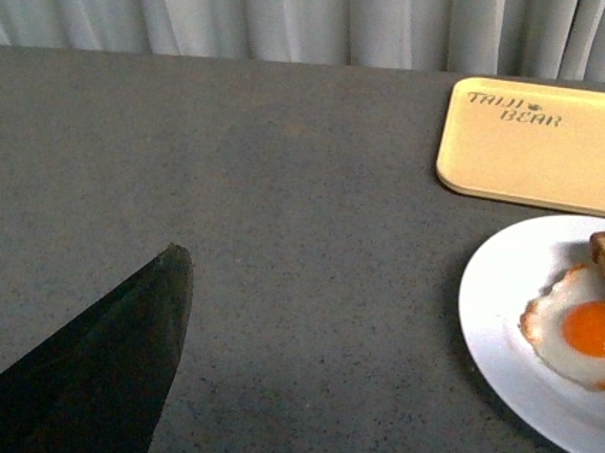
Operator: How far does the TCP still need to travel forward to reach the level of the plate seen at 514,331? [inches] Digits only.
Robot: 7.4
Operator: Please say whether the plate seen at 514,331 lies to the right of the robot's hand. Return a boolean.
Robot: True
